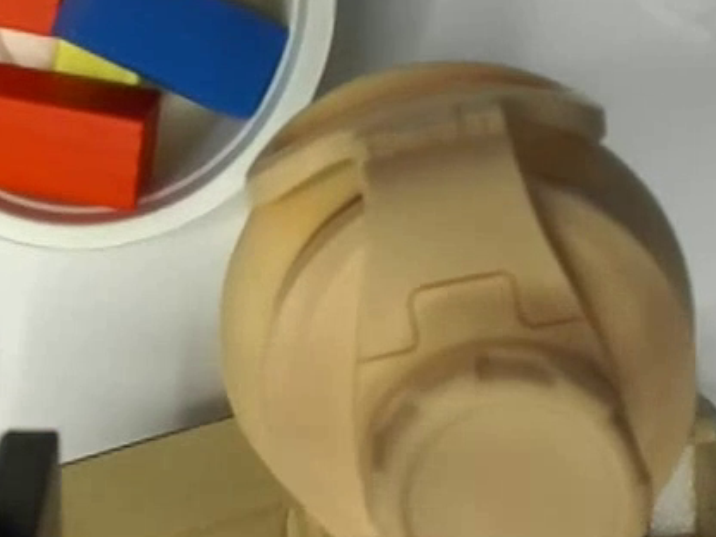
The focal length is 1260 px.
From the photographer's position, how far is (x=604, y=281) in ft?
0.66

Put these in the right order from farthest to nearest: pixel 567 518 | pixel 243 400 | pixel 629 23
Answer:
1. pixel 629 23
2. pixel 243 400
3. pixel 567 518

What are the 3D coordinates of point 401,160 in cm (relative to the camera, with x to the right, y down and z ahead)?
(0.6, -1.7, 20.1)

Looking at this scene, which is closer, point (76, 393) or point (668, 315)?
point (668, 315)

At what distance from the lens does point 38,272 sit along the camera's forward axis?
1.417 feet

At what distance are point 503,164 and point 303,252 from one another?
0.04m

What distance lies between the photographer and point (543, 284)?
0.647 feet

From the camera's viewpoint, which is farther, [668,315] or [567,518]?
[668,315]

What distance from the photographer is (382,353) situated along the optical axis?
198mm

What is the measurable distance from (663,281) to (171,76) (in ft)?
0.65

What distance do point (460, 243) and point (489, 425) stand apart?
1.16 inches

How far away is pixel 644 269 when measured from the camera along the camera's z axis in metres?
0.20

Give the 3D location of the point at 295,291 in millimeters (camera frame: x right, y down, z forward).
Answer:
(-10, 4, 207)

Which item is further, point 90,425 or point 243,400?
point 90,425

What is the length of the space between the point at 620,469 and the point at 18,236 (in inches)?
9.28

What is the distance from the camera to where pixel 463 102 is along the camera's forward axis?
0.687 ft

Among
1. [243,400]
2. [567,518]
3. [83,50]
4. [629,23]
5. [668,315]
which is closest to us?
[567,518]

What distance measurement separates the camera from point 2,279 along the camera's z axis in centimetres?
43.2

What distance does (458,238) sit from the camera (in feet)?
0.64

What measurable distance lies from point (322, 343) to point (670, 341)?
54mm

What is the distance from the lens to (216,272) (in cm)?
43.4

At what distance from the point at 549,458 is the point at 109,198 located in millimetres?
218

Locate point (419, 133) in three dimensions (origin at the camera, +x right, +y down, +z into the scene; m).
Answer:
(0.009, -0.021, 0.206)
